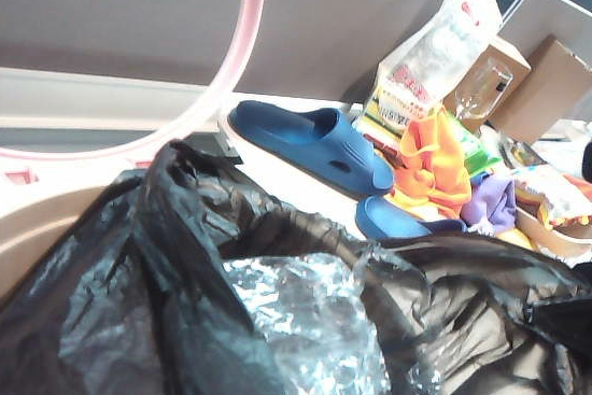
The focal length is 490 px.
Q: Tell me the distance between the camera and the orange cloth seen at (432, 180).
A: Roughly 34.1 in.
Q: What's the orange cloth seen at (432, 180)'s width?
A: Roughly 4.9 in.
